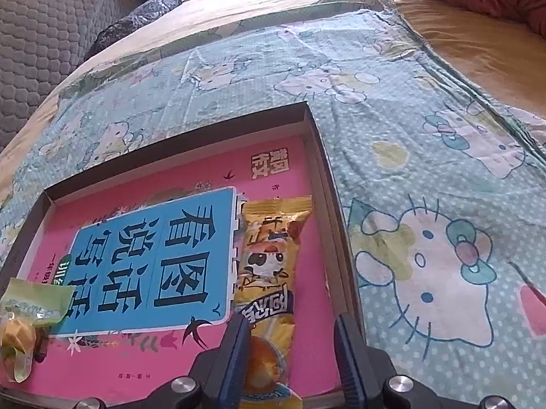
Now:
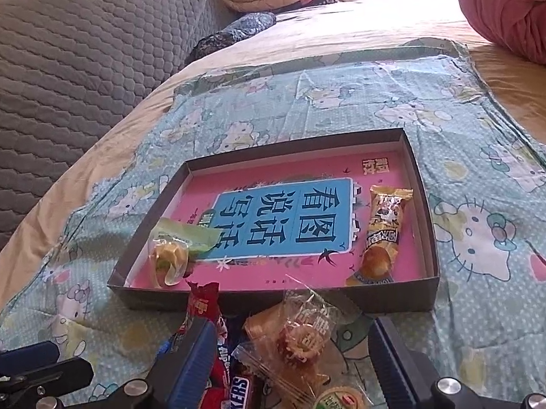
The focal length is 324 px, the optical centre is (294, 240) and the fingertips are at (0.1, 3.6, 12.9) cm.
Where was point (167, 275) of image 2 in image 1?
[16, 365]
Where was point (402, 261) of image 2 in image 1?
[308, 338]
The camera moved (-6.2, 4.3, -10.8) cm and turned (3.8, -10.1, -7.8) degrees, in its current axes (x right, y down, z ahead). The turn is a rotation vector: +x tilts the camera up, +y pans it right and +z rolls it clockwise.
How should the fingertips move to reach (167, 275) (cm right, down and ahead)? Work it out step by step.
Match in image 1: (16, 365)
Lens distortion: too large to triangulate
Depth: about 29.0 cm
Right of the camera: about -12.1 cm
Down from the camera: about 3.3 cm
Offset = (right, down, depth) - fingertips = (-12.1, 3.3, 29.0) - (0.1, 3.6, 12.9) = (-12.2, -0.3, 16.1) cm
Between the fingers? no
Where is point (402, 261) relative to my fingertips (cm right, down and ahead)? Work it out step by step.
Match in image 1: (308, 338)
Lens distortion: small
Without the rotation = (308, 338) rotated by (-3.8, 10.1, 7.8) degrees = (351, 369)
Shift in y = 369 - 261 = 108 px
Pixels from centre = 369 - 240 = 129 px
Depth = (focal length * move down - pixels from centre * move ahead) / shift = (324 * 4.3 - 129 * (-10.8)) / 108 = (1393.2 - (-1393.2)) / 108 = 2786.4 / 108 = 25.8 cm
Right of the camera: about 8.9 cm
Down from the camera: about 1.7 cm
Offset = (right, down, depth) - fingertips = (8.9, 1.7, 25.8) - (0.1, 3.6, 12.9) = (8.8, -1.9, 12.9) cm
Between the fingers? no
